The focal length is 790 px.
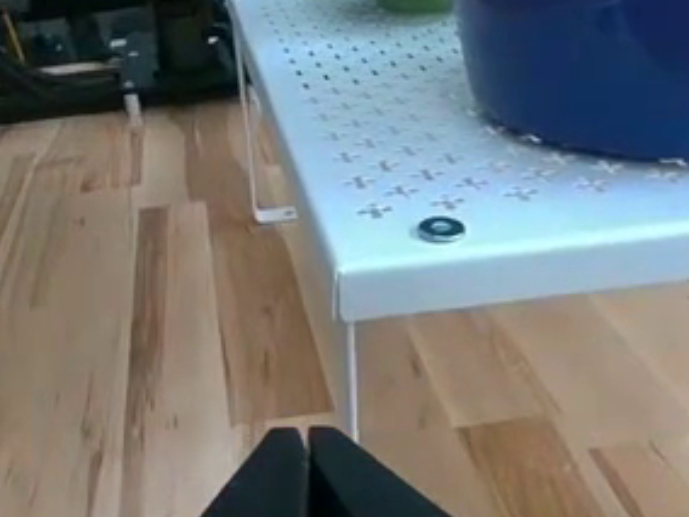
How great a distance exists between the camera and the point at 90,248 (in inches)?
18.26

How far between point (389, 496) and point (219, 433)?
0.803ft

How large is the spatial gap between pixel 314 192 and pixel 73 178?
1.406 feet

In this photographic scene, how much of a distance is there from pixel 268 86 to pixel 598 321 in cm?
20.5

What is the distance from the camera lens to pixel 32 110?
69.2cm

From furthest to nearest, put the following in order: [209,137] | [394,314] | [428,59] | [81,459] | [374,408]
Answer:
1. [209,137]
2. [374,408]
3. [81,459]
4. [428,59]
5. [394,314]

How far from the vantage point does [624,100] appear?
176mm

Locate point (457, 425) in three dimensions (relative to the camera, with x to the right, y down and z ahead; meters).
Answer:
(0.044, 0.067, 0.317)

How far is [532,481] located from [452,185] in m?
0.152

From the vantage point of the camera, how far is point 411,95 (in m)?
0.241

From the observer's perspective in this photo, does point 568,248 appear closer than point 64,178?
Yes

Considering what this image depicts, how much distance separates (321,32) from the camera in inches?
12.46

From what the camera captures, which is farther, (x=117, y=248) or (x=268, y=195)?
(x=268, y=195)

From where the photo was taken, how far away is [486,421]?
319 millimetres

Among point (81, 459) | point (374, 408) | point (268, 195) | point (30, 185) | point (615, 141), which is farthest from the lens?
point (30, 185)

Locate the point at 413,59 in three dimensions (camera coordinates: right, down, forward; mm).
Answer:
(22, -66, 275)

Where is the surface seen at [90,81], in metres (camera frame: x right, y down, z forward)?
(-0.231, -0.160, 0.700)

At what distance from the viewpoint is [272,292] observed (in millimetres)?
411

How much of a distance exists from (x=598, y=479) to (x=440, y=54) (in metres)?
0.160

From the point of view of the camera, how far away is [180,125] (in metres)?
0.650

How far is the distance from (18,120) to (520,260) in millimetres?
641

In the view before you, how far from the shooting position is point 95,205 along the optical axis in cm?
52.1
